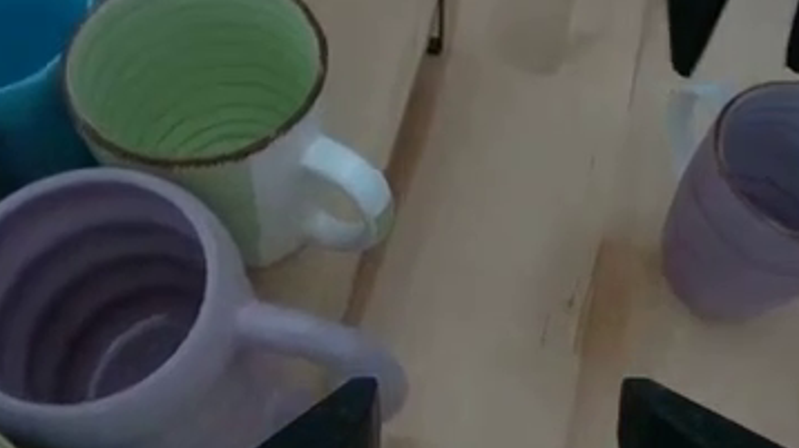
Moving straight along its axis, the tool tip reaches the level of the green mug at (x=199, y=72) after 187 mm.
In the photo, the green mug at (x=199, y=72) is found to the left of the gripper.
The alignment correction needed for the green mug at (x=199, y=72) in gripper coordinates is 103 mm left and 41 mm up.
